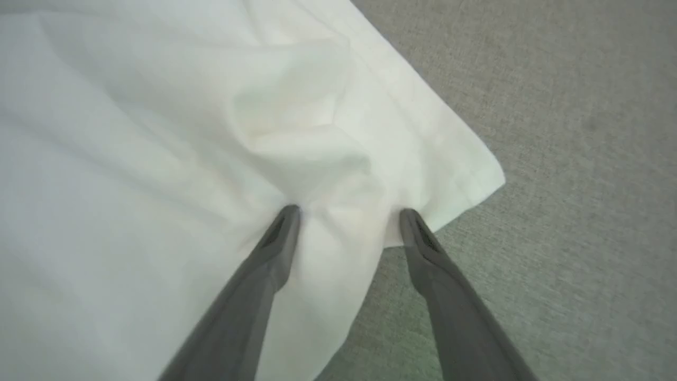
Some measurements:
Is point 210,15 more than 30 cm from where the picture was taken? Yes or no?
No
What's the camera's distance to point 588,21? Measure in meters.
Estimated at 0.13 m.
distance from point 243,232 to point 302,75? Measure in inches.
Around 3 in, point to point.
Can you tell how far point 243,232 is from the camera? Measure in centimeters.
Roughly 11 cm.
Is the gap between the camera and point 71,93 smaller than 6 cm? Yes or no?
No
